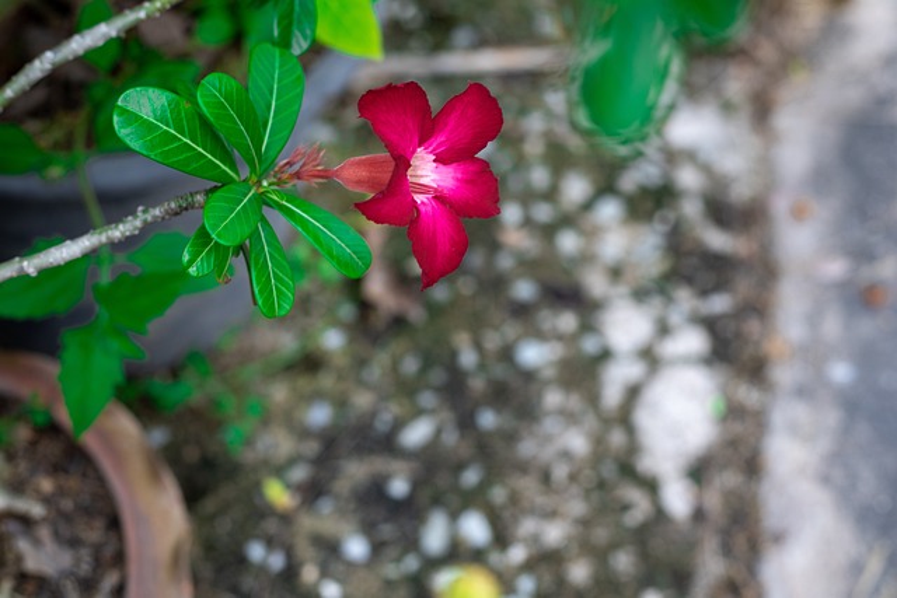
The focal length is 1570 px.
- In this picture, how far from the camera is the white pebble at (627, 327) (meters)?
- Roughly 0.939 m.
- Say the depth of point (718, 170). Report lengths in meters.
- Roughly 1.011 m.
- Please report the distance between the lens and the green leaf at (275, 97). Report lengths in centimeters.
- Roughly 50.2 cm.
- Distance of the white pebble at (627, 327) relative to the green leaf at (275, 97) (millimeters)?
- Roughly 473 mm.
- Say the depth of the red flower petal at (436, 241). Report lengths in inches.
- Roughly 18.7 in.
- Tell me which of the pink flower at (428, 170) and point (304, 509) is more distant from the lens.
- Point (304, 509).
